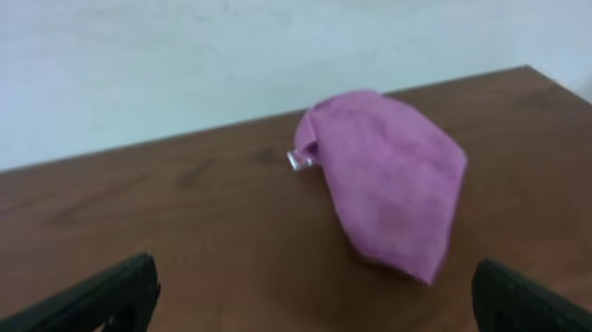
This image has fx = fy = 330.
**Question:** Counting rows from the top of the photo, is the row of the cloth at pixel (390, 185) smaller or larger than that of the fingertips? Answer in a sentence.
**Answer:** The row number is smaller for the cloth at pixel (390, 185).

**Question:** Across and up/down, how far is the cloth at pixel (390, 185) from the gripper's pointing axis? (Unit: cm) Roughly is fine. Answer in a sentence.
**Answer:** Move the gripper 8 centimeters to the right and 9 centimeters down.

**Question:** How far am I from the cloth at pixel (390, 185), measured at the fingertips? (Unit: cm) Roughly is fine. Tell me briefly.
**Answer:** Around 26 centimeters to the cloth.

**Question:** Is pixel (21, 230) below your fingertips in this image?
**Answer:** No.

